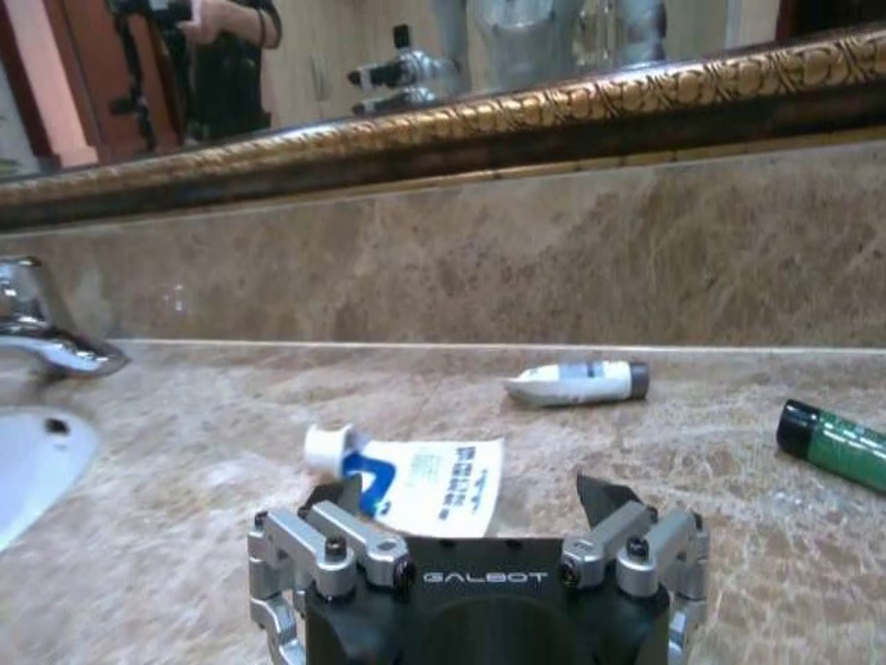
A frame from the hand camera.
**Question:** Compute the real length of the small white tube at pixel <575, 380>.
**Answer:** 108 millimeters.

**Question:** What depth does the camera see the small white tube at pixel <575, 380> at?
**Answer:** 346 millimeters.

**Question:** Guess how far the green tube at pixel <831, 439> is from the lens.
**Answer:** 258 millimeters.

